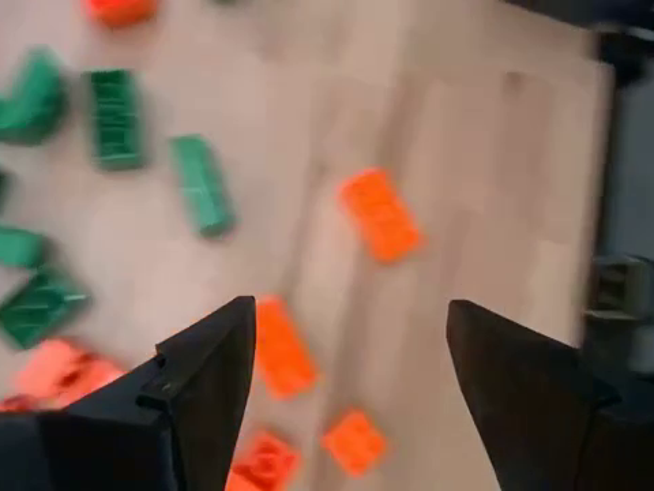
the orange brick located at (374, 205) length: 6.7 centimeters
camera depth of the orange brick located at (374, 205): 32.0 centimeters
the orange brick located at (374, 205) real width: 3.6 centimeters
